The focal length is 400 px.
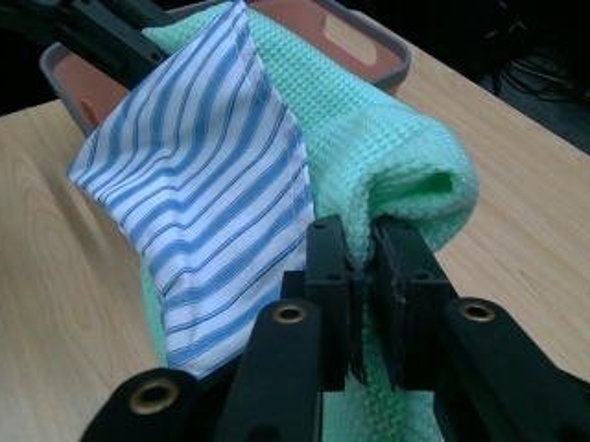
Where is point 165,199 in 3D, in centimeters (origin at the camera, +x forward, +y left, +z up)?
(13.7, 4.3, 0.7)

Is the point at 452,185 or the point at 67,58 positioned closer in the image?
the point at 452,185

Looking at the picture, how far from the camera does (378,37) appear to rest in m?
0.373

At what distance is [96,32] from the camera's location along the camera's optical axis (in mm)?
147

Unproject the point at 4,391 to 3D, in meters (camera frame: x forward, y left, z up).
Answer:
(0.264, 0.181, -0.107)

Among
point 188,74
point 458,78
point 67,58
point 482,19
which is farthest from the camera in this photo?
point 482,19

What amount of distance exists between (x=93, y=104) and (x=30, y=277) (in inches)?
6.56

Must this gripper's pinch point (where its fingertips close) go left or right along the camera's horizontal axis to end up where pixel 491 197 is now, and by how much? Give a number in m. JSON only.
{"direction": "right", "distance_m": 0.168}

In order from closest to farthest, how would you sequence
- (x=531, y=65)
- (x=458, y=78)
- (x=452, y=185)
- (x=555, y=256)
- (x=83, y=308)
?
(x=452, y=185)
(x=83, y=308)
(x=555, y=256)
(x=458, y=78)
(x=531, y=65)

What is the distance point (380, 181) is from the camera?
0.313ft

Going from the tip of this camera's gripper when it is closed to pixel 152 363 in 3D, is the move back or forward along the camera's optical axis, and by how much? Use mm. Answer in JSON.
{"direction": "forward", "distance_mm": 161}

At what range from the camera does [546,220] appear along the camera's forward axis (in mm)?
349

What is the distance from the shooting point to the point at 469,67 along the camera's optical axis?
1547 mm

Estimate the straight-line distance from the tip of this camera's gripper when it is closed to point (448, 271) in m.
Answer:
0.233

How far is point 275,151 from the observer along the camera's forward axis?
4.54 inches

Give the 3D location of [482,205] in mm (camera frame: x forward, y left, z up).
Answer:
(358, -173, 14)

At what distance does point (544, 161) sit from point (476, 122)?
82mm

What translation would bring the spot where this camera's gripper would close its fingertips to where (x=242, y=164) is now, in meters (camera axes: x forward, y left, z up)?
(0.012, 0.033, 0.023)

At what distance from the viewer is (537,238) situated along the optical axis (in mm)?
336

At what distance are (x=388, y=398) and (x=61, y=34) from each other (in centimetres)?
16.1

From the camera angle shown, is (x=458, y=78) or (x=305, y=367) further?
(x=458, y=78)

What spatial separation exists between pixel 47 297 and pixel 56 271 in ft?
0.071

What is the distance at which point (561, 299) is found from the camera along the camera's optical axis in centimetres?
30.0

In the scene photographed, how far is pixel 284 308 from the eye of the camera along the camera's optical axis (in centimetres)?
7.0

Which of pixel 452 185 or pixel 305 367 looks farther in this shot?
pixel 452 185

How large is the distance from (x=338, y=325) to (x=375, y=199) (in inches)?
1.45

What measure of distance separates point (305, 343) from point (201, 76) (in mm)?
90
